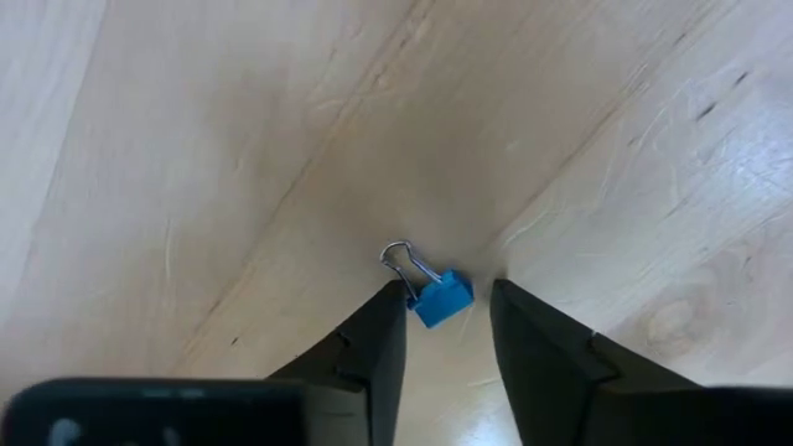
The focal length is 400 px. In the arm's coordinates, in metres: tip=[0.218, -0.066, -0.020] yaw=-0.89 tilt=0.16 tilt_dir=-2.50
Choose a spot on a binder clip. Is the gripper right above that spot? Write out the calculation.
Binder clip: pixel (441, 297)
Spot straight below the gripper: (437, 296)
Error right in the image ~ 0.000 m
Error up in the image ~ 0.004 m
Image right, in the arm's axes = (cos(yaw), sin(yaw)) = (cos(-0.89), sin(-0.89)) = (0.629, -0.777)
Image up, in the arm's axes = (-sin(yaw), cos(yaw)) = (0.777, 0.629)
Move = error right * image right + error up * image up = 0.000 * (0.629, -0.777) + 0.004 * (0.777, 0.629) = (0.003, 0.003) m
New position = tip + move = (0.218, -0.066) + (0.003, 0.003) = (0.221, -0.063) m
Distance to move = sqrt(0.003**2 + 0.003**2) = 0.004 m
Lined up (within 0.02 m)? 0.004 < 0.02, so yes
